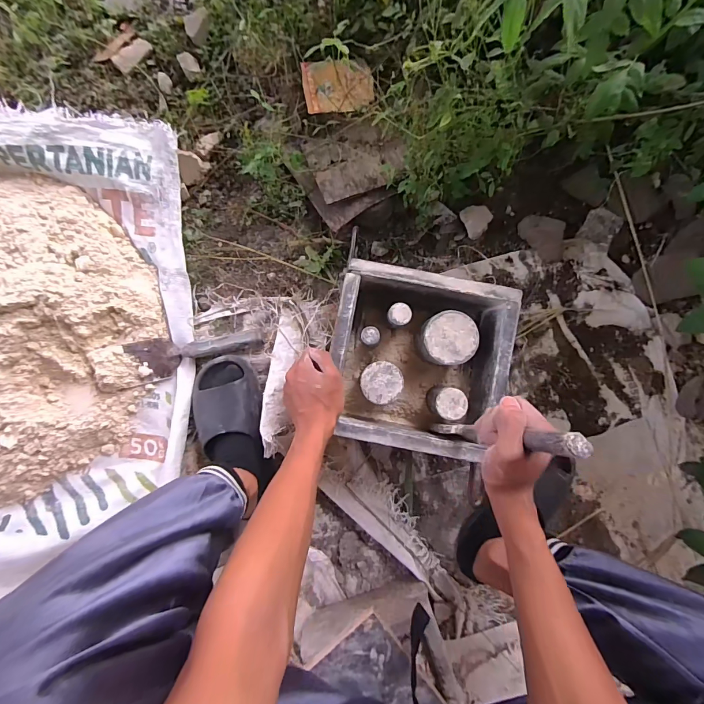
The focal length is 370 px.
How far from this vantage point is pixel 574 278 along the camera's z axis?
62.8cm

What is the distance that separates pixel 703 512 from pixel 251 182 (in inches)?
36.60

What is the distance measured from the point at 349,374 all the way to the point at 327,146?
0.378m

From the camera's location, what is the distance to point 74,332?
600mm

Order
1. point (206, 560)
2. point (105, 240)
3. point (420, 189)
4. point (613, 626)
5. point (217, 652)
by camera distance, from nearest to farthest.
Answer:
point (217, 652)
point (206, 560)
point (613, 626)
point (420, 189)
point (105, 240)

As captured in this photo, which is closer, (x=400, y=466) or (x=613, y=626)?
(x=613, y=626)

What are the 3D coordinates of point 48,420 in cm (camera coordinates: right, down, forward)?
(-48.0, 10.8, 60.4)

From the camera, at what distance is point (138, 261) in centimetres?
64.0

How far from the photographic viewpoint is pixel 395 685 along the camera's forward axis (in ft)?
1.566

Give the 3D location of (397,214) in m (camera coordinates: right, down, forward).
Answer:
(0.080, -0.242, 0.650)

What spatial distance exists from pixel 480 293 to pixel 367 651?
483 millimetres

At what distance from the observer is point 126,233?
25.21 inches

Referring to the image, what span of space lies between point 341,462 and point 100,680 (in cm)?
44.4

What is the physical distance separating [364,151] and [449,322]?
0.325 m

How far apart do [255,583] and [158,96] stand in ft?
2.518

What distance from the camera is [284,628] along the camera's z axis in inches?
10.47

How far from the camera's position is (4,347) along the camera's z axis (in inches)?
22.97

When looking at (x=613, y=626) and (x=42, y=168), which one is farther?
(x=42, y=168)

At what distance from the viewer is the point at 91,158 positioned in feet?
1.978

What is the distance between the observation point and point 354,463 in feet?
2.065

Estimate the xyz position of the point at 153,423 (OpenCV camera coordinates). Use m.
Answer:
(-0.334, 0.120, 0.641)

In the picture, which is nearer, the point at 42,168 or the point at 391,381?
the point at 391,381

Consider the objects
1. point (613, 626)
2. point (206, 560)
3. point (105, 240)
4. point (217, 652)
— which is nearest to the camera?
point (217, 652)
